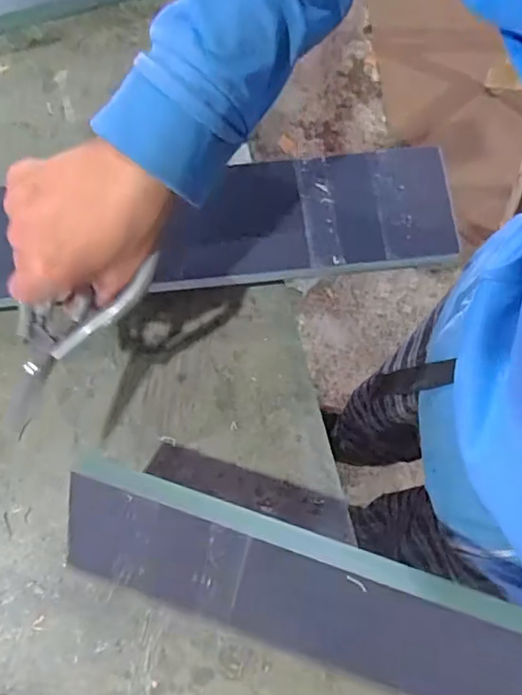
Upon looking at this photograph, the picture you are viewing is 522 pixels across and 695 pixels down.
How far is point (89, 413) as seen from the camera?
43.3 cm

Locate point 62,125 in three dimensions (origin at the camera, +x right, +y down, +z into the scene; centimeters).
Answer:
(-16.6, -18.4, 48.6)

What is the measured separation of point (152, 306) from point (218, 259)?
2.65 inches

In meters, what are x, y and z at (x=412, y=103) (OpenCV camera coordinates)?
(0.392, -0.628, 1.525)

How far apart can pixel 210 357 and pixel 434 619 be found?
23.3 cm

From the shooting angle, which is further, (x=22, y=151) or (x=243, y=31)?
(x=22, y=151)

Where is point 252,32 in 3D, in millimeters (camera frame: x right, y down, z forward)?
(-5, -157, 295)

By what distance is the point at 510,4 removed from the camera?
0.250m

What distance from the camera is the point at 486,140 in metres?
1.418

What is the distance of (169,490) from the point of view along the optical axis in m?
0.329

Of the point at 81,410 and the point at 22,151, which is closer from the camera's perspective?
the point at 81,410

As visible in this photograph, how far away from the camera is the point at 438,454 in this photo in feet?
1.383

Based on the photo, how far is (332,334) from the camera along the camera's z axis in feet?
4.467

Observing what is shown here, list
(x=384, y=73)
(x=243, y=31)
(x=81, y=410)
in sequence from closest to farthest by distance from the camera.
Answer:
(x=243, y=31)
(x=81, y=410)
(x=384, y=73)

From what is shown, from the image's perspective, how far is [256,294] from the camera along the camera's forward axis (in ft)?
1.480

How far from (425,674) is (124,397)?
26.9 centimetres

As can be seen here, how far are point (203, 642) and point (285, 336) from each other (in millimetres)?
223

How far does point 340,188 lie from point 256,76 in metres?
0.148

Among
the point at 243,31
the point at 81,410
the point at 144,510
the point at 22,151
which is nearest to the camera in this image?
the point at 243,31

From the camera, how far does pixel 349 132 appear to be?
1505 millimetres

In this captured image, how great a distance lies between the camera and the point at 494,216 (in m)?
1.435

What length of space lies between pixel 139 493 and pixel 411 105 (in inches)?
57.72
